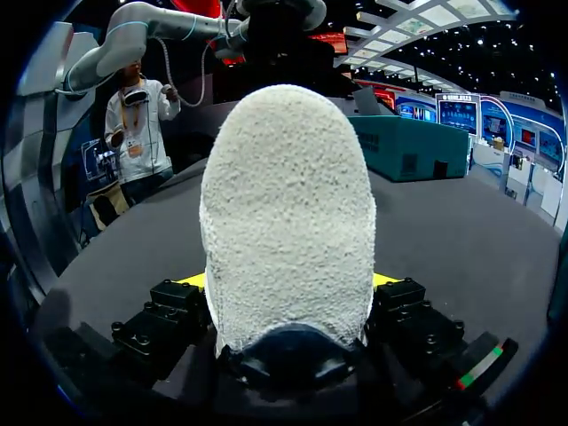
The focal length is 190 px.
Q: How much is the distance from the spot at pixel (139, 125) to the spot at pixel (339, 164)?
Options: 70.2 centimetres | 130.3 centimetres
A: 130.3 centimetres
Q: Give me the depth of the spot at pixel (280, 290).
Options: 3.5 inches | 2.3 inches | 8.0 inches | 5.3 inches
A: 2.3 inches
